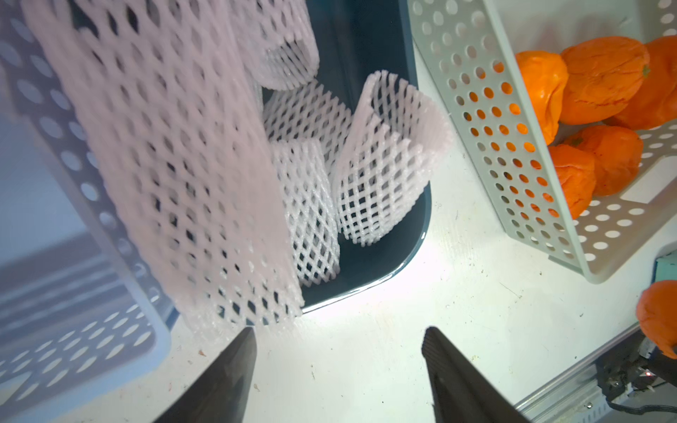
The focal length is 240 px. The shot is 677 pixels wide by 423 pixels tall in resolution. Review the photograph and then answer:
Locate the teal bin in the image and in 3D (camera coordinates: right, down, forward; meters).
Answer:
[369, 44], at (0.021, -0.111, 0.171)

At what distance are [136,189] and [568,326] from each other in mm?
489

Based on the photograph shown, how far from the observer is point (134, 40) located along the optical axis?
7.9 centimetres

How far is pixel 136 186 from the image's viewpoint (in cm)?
9.2

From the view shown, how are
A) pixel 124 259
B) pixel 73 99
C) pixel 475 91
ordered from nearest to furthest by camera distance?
pixel 73 99
pixel 124 259
pixel 475 91

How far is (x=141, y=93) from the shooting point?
0.278 feet

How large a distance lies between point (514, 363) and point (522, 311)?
2.91 inches

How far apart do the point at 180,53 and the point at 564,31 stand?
335mm

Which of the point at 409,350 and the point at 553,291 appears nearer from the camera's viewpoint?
the point at 409,350

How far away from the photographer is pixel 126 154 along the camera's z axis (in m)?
0.088

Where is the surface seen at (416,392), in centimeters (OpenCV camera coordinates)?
(9.2, 20.8, 28.5)

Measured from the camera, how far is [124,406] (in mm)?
207

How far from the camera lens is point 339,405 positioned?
0.856 ft

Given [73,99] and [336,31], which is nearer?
[73,99]

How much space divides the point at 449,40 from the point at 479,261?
0.694 feet

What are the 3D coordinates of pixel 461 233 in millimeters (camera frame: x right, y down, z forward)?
(131, 26, 255)

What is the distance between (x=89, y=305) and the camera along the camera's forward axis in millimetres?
182

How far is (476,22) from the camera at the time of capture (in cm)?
14.5
